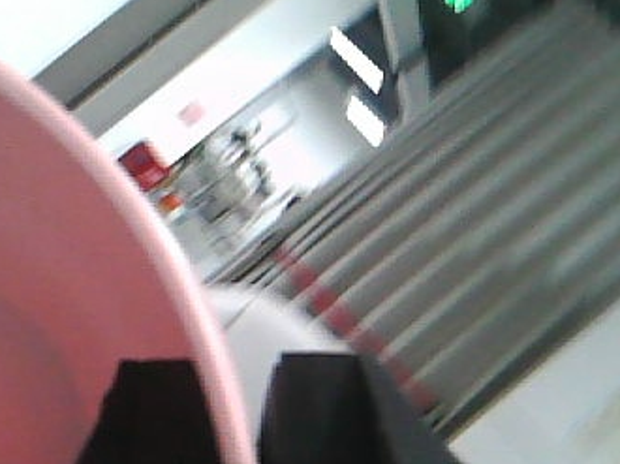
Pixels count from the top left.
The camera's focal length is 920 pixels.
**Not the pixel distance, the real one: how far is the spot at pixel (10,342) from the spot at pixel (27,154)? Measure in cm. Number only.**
4.4

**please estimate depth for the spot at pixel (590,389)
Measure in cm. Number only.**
281.4

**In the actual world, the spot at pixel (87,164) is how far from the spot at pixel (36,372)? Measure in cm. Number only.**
6.5

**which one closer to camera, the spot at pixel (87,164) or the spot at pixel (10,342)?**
spot at pixel (87,164)

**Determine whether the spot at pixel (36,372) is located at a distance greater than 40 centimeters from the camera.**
no

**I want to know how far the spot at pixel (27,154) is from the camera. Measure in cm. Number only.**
12.6

